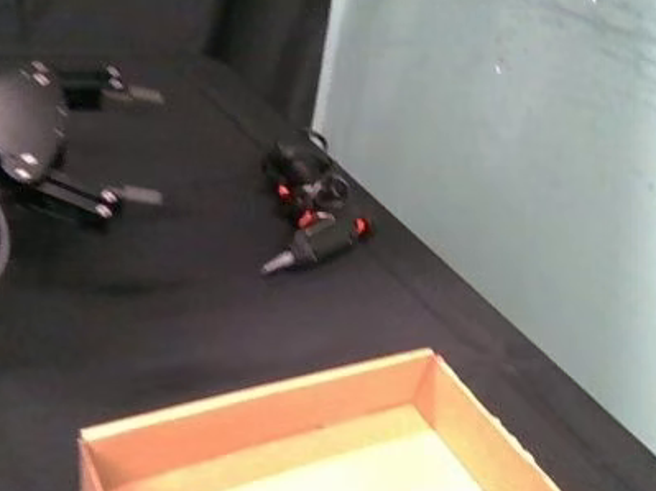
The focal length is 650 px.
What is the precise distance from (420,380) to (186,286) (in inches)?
6.59

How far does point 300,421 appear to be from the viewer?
0.34m

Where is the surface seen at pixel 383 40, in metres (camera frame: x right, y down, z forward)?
(0.083, -0.310, 1.018)

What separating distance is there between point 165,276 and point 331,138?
2.521 feet

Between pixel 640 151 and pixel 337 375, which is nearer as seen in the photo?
pixel 337 375

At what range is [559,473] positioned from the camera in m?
0.38

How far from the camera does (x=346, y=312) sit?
0.46 m

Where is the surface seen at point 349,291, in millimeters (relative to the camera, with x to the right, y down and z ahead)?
(15, 34, 477)

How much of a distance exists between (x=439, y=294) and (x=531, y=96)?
398mm

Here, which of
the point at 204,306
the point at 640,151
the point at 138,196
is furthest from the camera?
the point at 640,151

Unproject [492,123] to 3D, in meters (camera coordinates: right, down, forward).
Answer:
(0.207, -0.153, 0.855)

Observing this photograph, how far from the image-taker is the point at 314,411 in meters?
0.35

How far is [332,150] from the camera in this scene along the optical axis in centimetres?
116.5

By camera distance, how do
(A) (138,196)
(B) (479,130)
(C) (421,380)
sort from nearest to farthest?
1. (A) (138,196)
2. (C) (421,380)
3. (B) (479,130)

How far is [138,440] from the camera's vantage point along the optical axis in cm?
28.3

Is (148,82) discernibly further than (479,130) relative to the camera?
No

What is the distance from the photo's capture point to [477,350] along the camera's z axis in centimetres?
45.3

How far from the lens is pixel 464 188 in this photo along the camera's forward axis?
35.72 inches

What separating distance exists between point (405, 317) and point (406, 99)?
0.59 meters

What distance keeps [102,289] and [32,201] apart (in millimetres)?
102

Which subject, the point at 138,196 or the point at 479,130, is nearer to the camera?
the point at 138,196

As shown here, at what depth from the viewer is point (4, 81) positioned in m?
0.34

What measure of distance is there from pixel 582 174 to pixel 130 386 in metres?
0.58
